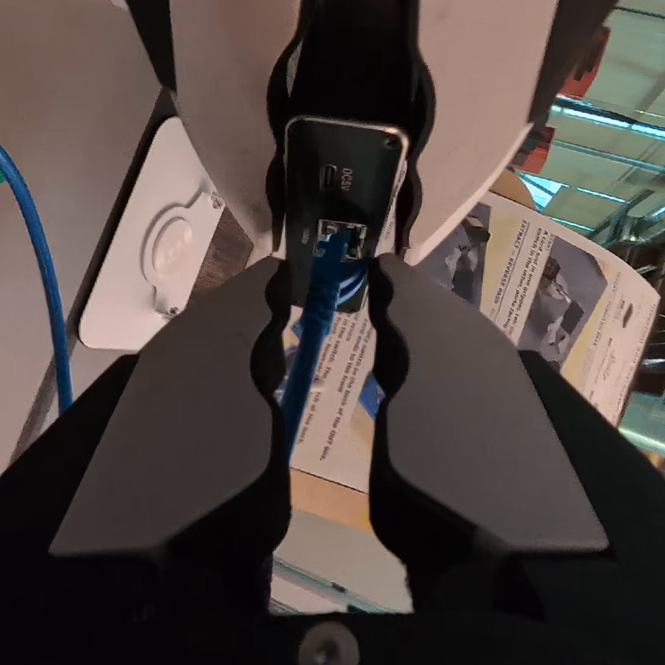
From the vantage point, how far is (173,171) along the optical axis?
492 mm

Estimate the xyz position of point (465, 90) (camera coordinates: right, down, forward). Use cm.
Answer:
(2.8, -5.2, 10.5)

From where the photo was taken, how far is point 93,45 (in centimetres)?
35.4

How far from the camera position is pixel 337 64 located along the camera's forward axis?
0.12m

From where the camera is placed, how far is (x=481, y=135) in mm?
113

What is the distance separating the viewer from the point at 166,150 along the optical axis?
469 mm

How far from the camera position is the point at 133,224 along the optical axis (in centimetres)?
46.3

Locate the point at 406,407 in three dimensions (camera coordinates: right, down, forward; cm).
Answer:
(1.2, 1.1, 8.5)

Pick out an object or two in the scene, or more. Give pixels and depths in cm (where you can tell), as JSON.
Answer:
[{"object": "printed sheet", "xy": [562, 318], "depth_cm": 47.8}, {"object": "blue cord", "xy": [307, 352]}]

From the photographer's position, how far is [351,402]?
44.6cm

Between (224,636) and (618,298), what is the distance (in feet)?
1.78

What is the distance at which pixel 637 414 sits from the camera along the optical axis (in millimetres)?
4451
